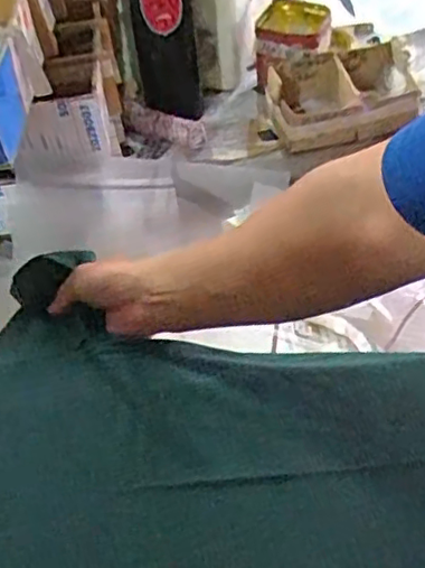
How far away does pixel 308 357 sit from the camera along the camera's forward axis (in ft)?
1.88

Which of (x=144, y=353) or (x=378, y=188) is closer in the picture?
(x=378, y=188)

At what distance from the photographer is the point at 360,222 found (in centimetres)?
42.4

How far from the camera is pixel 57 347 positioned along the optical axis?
59.6cm

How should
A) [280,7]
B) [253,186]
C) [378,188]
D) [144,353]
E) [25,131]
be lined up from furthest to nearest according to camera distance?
[280,7] → [253,186] → [25,131] → [144,353] → [378,188]

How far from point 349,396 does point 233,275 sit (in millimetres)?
137

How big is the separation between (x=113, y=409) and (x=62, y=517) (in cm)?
9.8

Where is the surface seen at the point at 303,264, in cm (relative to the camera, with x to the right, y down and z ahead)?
(6.3, -1.2, 46.2)

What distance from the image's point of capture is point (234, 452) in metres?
0.51

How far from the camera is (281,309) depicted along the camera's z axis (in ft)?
1.63

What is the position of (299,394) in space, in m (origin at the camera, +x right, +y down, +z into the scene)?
(0.070, 0.090, 0.530)

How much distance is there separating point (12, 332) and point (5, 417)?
3.83 inches

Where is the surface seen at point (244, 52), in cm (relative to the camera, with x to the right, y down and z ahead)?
(4.7, -32.9, 99.2)

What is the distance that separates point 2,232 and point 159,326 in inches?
12.27

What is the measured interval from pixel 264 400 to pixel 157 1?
51.0 centimetres

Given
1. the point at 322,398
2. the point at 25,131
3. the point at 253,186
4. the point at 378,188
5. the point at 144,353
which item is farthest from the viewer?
the point at 253,186

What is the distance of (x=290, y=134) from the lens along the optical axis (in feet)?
2.83

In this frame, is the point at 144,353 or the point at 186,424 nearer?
the point at 186,424

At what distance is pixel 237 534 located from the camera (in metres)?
0.47

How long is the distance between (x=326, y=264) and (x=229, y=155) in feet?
1.49

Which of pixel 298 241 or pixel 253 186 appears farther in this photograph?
pixel 253 186

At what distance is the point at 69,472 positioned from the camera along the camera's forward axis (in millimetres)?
509

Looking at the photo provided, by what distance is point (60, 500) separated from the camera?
1.617 feet
